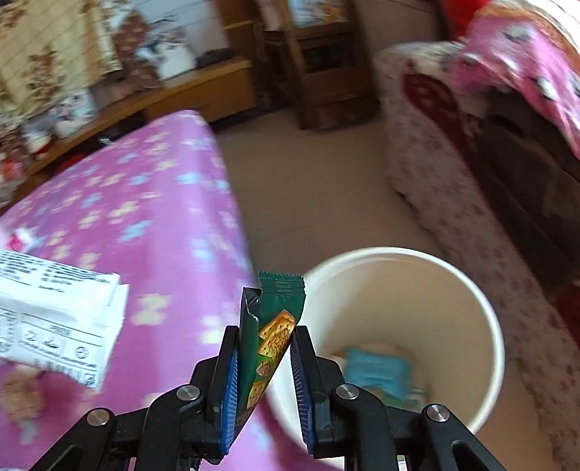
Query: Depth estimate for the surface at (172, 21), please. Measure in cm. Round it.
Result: 122 cm
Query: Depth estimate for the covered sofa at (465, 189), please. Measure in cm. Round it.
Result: 54 cm
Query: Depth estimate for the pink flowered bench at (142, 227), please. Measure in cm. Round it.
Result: 37 cm
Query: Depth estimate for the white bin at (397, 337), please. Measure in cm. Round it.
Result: 48 cm
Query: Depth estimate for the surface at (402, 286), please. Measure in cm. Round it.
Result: 39 cm
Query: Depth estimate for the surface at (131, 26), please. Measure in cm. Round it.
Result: 104 cm
